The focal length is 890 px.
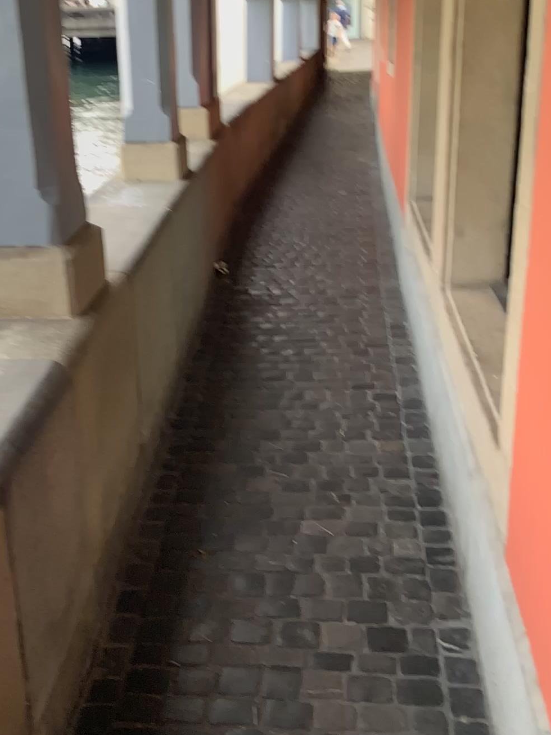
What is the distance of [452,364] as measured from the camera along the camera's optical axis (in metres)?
2.74

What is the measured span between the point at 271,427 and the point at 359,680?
1337 millimetres

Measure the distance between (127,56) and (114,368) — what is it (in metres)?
1.93

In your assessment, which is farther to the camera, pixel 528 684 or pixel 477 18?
pixel 477 18

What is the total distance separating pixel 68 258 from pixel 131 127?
187 centimetres

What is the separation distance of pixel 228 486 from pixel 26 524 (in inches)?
47.7

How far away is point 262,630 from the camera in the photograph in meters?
2.26

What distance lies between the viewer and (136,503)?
282cm

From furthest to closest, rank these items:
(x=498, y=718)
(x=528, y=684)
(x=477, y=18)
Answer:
1. (x=477, y=18)
2. (x=498, y=718)
3. (x=528, y=684)

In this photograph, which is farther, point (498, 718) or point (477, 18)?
point (477, 18)

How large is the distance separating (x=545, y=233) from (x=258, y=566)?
1.34 metres

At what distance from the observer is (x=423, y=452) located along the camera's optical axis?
122 inches

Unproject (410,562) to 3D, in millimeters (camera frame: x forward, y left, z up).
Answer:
(2515, -370, -536)

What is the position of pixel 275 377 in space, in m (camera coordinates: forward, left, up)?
(3.76, 0.00, -0.04)

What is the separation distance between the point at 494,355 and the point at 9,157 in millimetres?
1364

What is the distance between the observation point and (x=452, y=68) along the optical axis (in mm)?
2968

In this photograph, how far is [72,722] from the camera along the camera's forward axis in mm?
2011

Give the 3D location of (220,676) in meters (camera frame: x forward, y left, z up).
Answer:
(2.11, 0.13, -0.72)

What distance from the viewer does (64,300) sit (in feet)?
7.47

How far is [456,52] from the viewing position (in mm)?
2942

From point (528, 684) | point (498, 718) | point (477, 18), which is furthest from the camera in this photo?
point (477, 18)

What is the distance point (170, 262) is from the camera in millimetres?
3676
